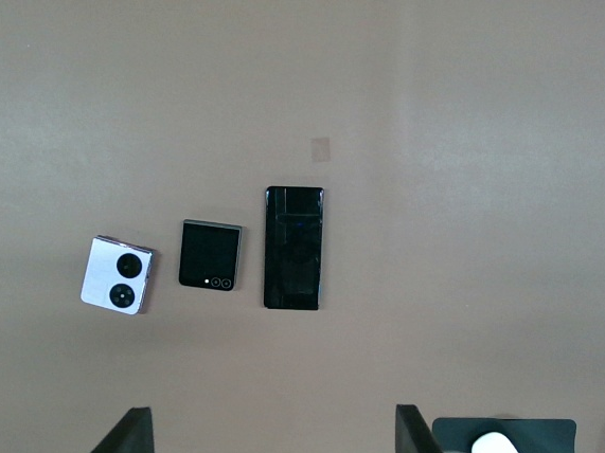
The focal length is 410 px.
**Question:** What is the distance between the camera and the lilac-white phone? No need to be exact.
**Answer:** 52 cm

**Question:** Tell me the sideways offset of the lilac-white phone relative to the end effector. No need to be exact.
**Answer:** left 22 cm

